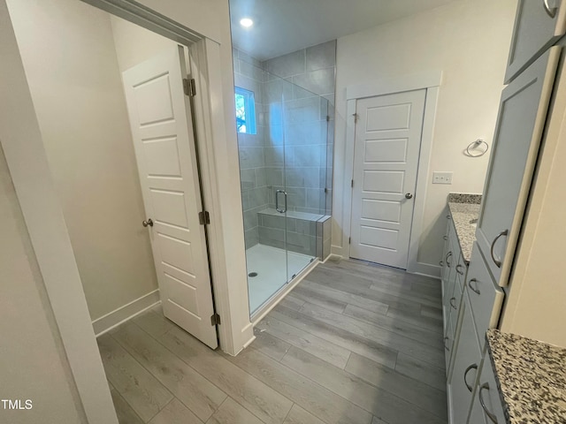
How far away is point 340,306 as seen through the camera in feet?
7.39

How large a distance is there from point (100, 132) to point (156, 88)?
2.56ft

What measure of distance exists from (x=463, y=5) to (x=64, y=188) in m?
3.76

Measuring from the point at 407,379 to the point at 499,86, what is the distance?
2640 mm

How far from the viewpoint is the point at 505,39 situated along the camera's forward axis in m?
1.99

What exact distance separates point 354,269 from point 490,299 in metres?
2.26

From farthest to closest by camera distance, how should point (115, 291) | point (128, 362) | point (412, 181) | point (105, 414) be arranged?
point (412, 181) → point (115, 291) → point (128, 362) → point (105, 414)

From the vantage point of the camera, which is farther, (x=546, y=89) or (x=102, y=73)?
(x=102, y=73)

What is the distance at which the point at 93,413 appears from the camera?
933mm

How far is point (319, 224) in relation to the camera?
3.10 meters

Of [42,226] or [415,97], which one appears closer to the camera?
[42,226]

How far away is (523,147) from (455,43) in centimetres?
232

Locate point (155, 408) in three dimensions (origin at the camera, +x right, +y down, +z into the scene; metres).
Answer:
(-0.78, 1.20, 1.37)

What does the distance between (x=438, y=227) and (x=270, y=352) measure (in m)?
2.26

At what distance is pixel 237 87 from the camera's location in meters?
2.77

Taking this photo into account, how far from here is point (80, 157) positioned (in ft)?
5.80

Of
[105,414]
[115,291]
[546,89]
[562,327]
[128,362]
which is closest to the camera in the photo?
[546,89]

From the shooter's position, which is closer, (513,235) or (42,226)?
(513,235)

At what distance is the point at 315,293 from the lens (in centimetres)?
248

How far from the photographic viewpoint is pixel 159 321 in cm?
209

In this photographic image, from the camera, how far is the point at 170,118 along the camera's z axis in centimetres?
145

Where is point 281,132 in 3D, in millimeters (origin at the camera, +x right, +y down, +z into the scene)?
(-18, -1106, 3100)

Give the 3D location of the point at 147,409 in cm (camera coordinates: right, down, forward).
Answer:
(-82, 120, 136)
